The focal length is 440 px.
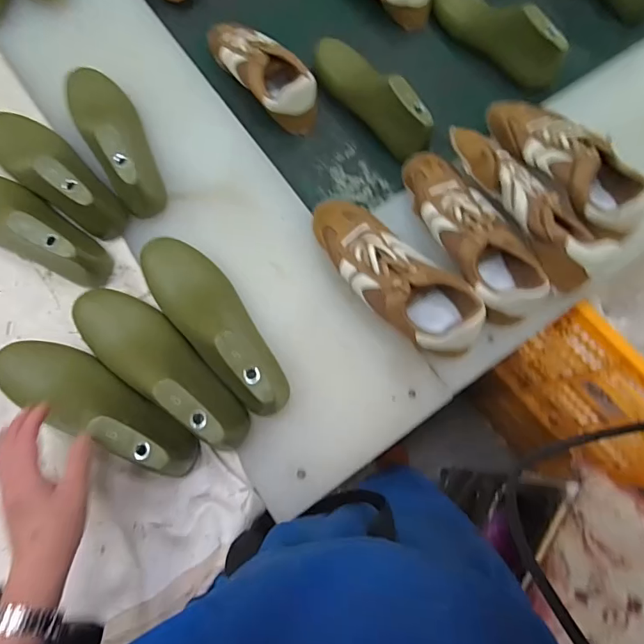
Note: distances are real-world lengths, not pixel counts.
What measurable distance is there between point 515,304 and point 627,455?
0.570 m

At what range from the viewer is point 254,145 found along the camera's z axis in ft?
1.986

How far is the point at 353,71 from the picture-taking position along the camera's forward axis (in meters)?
0.644

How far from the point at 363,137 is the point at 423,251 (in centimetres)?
21.6

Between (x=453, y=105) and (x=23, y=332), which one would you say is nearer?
(x=23, y=332)

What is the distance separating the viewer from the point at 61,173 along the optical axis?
19.08 inches

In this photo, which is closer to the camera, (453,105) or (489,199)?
(489,199)

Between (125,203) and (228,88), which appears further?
(228,88)

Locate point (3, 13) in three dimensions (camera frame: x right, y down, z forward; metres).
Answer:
(-0.505, -0.490, 0.632)

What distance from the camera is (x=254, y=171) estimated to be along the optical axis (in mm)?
596

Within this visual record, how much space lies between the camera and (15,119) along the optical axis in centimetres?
54.8

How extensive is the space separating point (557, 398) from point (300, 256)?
0.666m

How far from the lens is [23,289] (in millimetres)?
531

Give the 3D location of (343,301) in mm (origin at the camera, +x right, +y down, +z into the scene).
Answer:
(25, -26, 526)

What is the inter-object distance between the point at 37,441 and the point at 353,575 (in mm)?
293

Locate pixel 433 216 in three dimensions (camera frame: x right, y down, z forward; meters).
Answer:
(0.133, -0.128, 0.531)

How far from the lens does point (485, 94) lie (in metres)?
0.721

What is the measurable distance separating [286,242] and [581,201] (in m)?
0.361

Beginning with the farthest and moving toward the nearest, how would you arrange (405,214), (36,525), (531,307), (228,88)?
(228,88) → (405,214) → (531,307) → (36,525)

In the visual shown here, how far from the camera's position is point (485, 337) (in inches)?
21.68

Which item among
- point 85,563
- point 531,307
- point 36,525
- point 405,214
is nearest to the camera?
point 36,525

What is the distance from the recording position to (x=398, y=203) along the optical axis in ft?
1.966

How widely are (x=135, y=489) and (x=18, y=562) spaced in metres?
0.144
